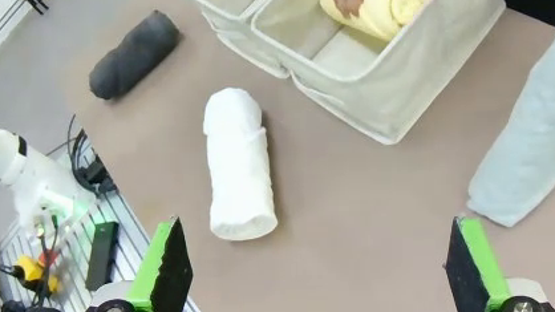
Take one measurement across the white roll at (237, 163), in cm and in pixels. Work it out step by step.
Real span ≈ 8.0 cm
Edges: (208, 165), (268, 161)
Span in the image = √((268 − 208)² + (165 − 161)²) = 60 px
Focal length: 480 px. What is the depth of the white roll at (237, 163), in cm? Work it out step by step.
Depth = focal length × real span ÷ span in the image = 480 × 8.0 ÷ 60 = 64.0 cm
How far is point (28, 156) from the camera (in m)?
0.938
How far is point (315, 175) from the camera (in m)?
0.639
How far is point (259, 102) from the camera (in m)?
0.755
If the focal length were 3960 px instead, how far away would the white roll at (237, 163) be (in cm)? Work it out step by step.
Depth = focal length × real span ÷ span in the image = 3960 × 8.0 ÷ 60 = 528.0 cm
